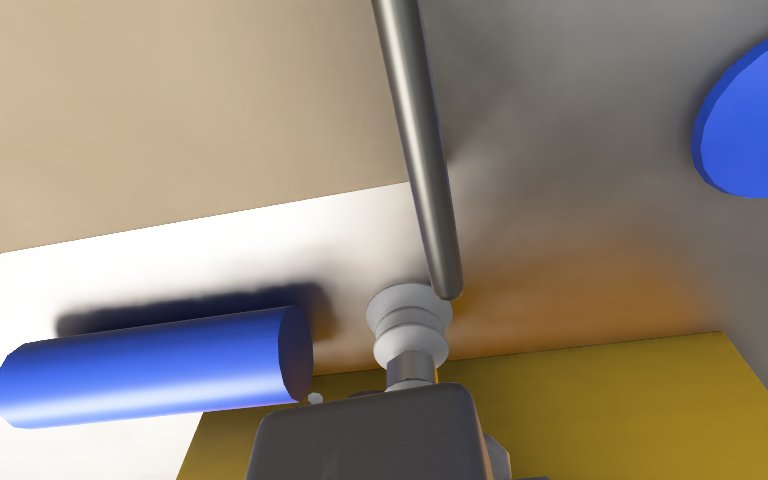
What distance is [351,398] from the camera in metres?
0.066

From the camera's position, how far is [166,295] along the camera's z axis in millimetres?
135

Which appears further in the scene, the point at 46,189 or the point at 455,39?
the point at 46,189

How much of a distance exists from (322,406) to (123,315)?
102 millimetres

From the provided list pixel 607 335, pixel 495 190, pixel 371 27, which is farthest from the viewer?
pixel 607 335

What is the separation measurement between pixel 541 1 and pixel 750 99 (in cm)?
4.4

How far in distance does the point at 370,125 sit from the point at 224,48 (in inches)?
1.27

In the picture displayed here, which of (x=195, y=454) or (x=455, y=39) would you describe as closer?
(x=455, y=39)

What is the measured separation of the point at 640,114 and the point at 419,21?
7.0 cm

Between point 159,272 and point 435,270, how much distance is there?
9.4cm

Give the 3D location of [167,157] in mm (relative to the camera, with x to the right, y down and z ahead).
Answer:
(-49, -19, 106)

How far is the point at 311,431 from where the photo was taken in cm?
6.3

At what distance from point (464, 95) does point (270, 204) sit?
51 mm

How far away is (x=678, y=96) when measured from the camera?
0.096 m

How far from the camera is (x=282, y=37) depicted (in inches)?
3.52

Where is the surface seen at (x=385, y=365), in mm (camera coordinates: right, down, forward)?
(0, 34, 124)

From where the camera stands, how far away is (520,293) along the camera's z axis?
129 millimetres

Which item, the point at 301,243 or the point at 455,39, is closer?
the point at 455,39

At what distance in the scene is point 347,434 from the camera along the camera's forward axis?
0.201 ft

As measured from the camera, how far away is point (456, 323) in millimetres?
137

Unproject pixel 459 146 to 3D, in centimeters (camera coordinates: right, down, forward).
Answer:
(1.7, -2.1, 10.4)

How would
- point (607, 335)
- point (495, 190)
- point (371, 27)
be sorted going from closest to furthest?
point (371, 27)
point (495, 190)
point (607, 335)

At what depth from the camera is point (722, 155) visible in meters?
0.096
